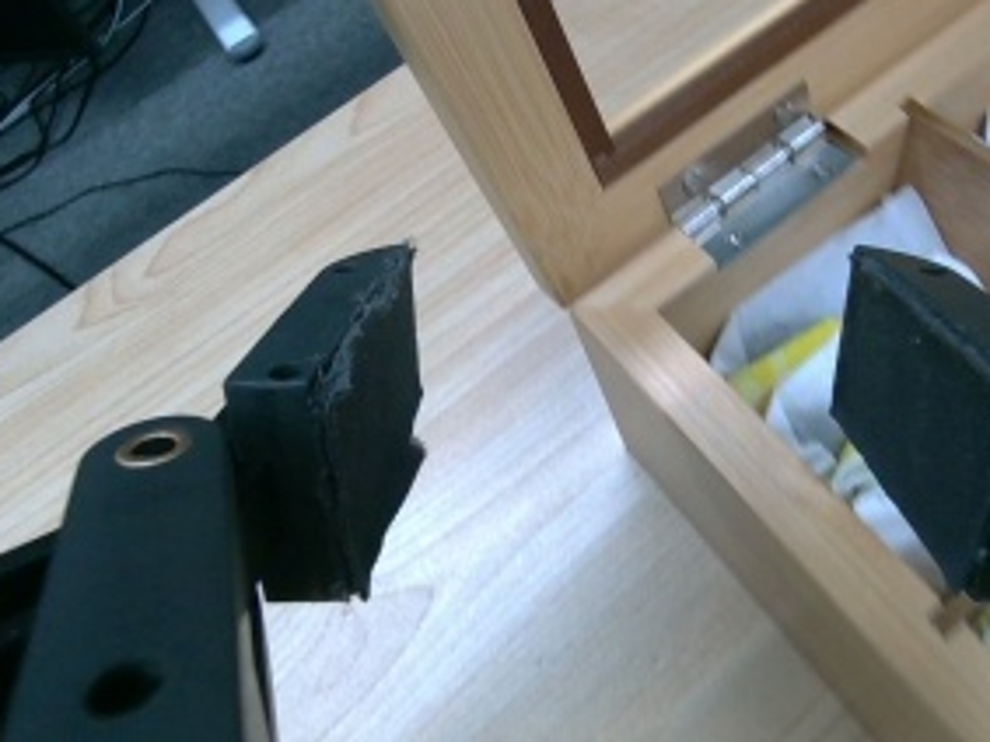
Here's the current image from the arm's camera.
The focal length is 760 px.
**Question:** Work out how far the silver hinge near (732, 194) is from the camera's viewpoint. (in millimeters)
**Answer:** ~151 millimeters

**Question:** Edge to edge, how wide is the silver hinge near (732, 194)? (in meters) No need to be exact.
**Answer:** ~0.02 meters

